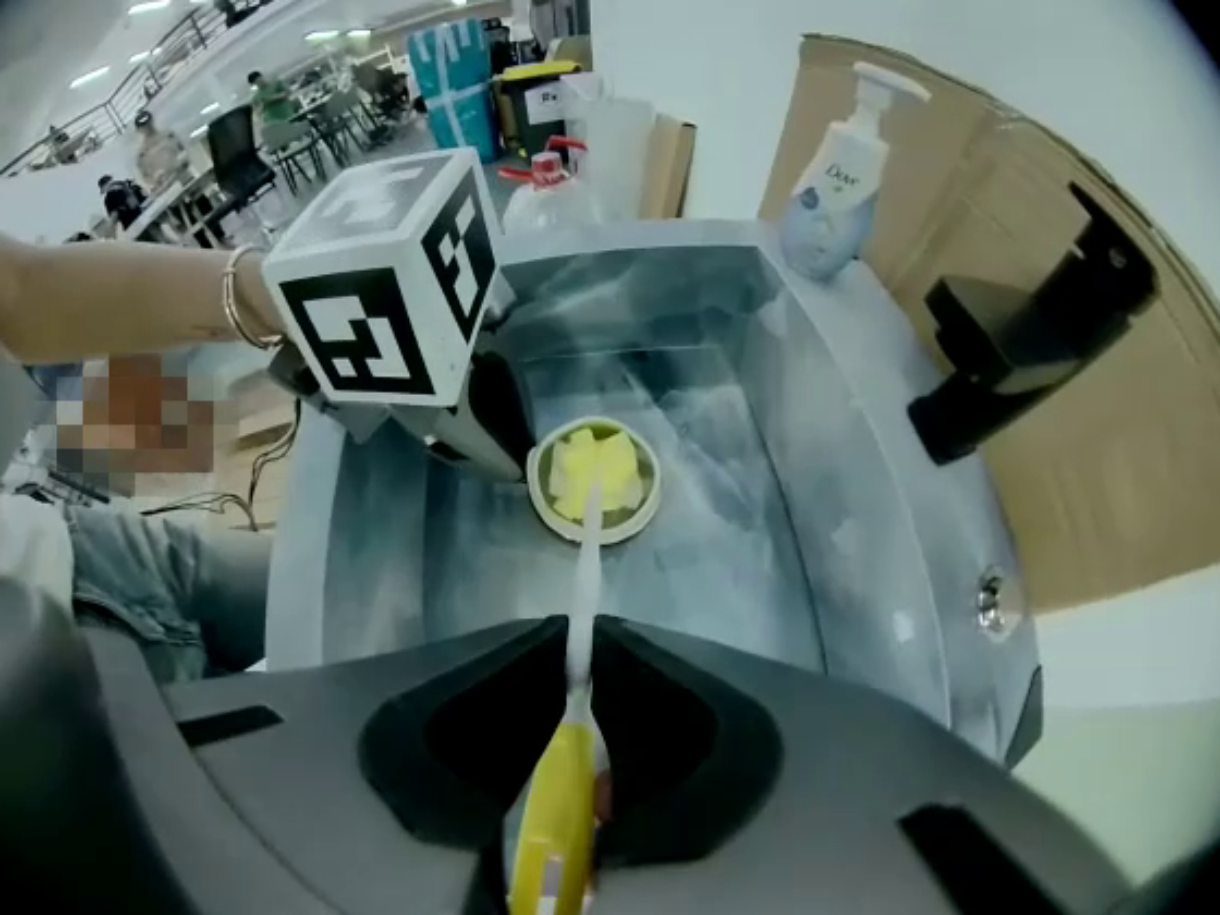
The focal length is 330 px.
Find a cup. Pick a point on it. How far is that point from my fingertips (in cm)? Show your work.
Where the fingertips would meet: pixel (566, 608), depth ≈ 10.7 cm
Cup: pixel (639, 517), depth ≈ 21.8 cm
Ahead = object depth - fingertip depth = 21.8 - 10.7 = 11.1 cm
Right of the fingertips ≈ 4.3 cm
Down from the fingertips ≈ -1.0 cm
Distance = sqrt(ahead^2 + right^2 + down^2) = sqrt(11.1^2 + 4.3^2 + (-1.0)^2) = 11.9 cm
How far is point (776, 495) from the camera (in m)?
0.290
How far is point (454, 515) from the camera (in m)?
0.286
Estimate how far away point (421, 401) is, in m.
0.122
